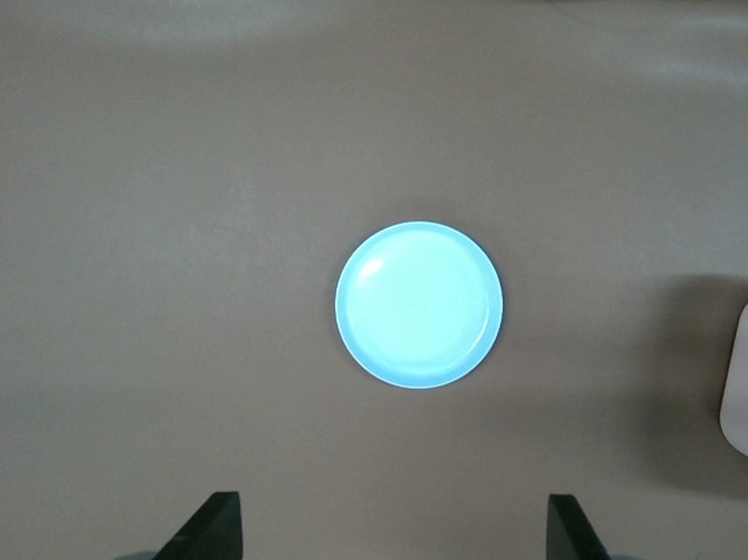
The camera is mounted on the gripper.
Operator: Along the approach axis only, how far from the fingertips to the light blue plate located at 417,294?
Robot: 43.3 cm
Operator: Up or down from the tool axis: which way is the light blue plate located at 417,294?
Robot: up
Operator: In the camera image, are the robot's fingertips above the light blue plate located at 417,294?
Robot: no
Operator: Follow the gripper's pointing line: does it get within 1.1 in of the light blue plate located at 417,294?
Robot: no
